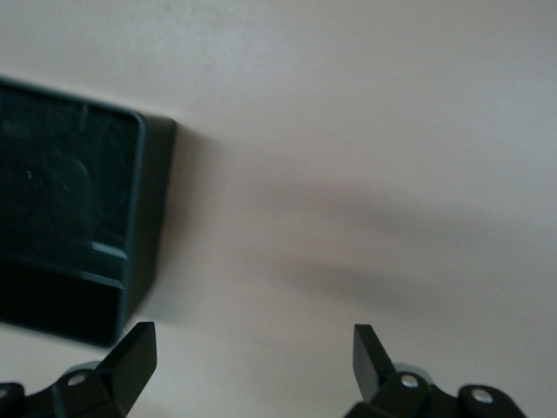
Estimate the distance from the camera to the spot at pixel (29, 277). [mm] 393 millimeters
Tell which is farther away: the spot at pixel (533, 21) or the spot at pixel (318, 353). The spot at pixel (318, 353)
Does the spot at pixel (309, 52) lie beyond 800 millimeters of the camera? No
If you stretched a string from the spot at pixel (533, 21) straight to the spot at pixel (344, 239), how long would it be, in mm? 283 millimeters
